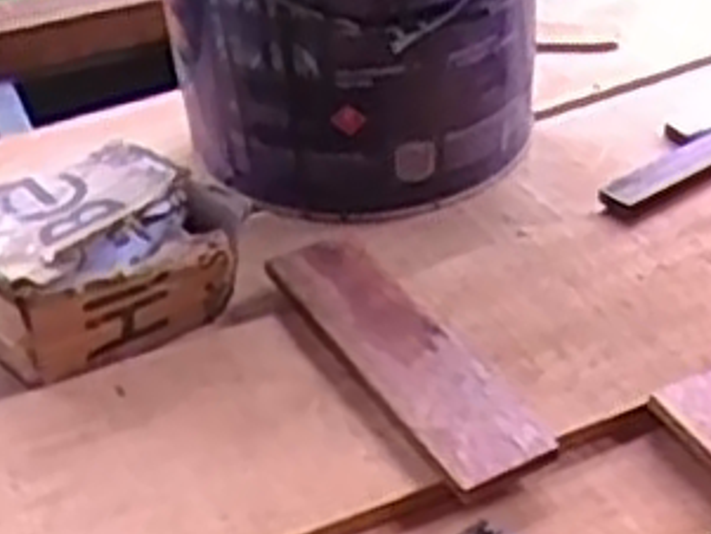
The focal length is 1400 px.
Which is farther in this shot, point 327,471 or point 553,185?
point 553,185

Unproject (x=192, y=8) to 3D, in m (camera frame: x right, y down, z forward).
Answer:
(-0.105, -0.168, 0.927)

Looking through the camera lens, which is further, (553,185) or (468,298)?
(553,185)

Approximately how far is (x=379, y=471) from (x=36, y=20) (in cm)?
56.6

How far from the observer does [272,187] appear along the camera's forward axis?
1.00 metres

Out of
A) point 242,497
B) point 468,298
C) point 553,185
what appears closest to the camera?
point 242,497

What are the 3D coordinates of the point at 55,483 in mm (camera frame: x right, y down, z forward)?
(-165, 119, 790)

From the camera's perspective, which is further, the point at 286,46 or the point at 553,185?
the point at 553,185

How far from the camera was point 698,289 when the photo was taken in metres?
0.89

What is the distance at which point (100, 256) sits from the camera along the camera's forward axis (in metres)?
0.84

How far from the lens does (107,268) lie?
0.84 m

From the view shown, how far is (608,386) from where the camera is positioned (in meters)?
0.83

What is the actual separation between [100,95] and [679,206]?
50.5 centimetres

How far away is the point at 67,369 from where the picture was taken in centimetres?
85.3

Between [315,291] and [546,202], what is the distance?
7.86 inches

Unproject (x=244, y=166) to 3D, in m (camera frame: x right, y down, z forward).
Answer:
(-0.078, -0.071, 1.000)

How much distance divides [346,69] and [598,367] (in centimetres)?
25.7

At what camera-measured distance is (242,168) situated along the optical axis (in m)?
1.00

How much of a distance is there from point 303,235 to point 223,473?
0.23m

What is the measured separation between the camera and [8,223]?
866 millimetres

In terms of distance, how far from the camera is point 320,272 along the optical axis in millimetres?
909

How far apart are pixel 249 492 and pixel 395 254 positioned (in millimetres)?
230

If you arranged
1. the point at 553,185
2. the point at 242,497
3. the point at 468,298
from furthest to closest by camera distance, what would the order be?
the point at 553,185 > the point at 468,298 > the point at 242,497
